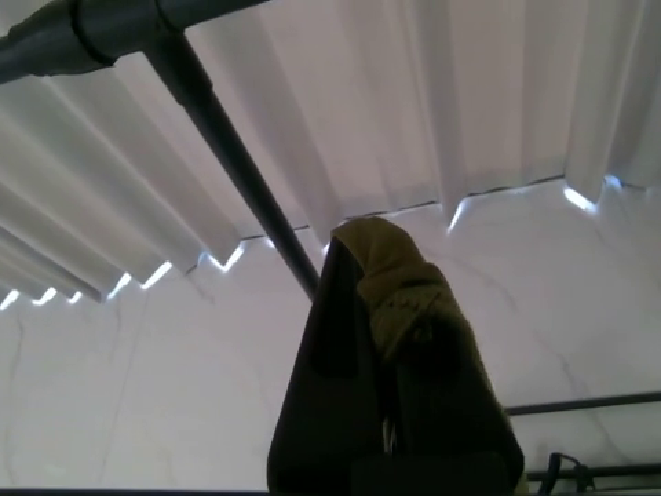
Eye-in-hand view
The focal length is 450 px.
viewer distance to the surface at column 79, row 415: 1.414 m
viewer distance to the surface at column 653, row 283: 1.144 m
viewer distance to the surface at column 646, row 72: 1.029 m
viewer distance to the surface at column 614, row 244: 1.230 m
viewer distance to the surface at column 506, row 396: 1.101 m
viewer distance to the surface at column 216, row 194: 1.426 m
